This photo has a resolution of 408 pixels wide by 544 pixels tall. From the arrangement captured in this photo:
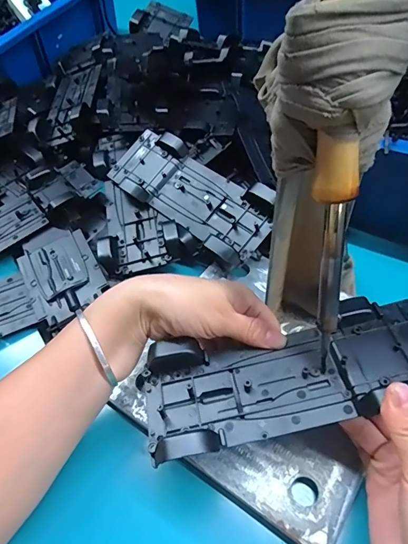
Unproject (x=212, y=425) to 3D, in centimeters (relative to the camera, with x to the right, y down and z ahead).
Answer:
(0.5, 9.6, 25.5)

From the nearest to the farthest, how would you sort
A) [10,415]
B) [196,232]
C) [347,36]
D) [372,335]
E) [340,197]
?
[347,36]
[340,197]
[10,415]
[372,335]
[196,232]

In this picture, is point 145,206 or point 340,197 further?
point 145,206

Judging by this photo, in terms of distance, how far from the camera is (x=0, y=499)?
23.5 cm

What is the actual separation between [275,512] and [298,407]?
0.235 ft

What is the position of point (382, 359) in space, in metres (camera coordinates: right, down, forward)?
(0.115, 0.056, 0.263)

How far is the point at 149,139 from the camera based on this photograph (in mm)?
458

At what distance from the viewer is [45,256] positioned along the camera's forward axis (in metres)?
0.402

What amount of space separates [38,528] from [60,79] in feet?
1.704

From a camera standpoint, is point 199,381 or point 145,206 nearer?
point 199,381

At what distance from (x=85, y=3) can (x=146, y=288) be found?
54.9 cm

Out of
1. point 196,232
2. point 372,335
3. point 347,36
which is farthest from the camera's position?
point 196,232

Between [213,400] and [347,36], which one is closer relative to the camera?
[347,36]

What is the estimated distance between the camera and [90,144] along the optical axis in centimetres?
49.0

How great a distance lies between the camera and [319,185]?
208 mm

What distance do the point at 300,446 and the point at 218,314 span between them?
4.43 inches

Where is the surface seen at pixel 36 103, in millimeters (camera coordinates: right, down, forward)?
(-231, -234, 564)

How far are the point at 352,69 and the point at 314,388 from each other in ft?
0.604

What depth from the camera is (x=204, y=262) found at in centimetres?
40.2

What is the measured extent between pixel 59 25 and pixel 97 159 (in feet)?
0.903

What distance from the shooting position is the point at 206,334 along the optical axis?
274mm

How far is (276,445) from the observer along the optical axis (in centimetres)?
29.0

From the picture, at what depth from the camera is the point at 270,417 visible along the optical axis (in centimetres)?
25.4
